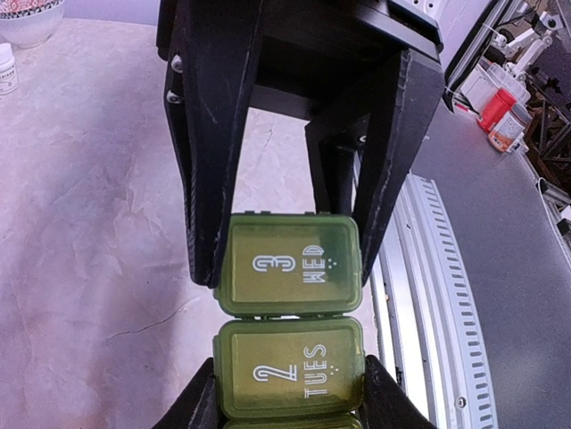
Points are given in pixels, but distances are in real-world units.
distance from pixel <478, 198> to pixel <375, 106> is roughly 0.412 m
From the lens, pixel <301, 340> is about 0.078 m away.
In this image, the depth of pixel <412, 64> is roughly 0.084 m.
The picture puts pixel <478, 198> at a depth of 0.414 m.
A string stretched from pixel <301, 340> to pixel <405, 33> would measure 0.097 m.
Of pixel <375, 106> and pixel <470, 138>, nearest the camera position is pixel <375, 106>.
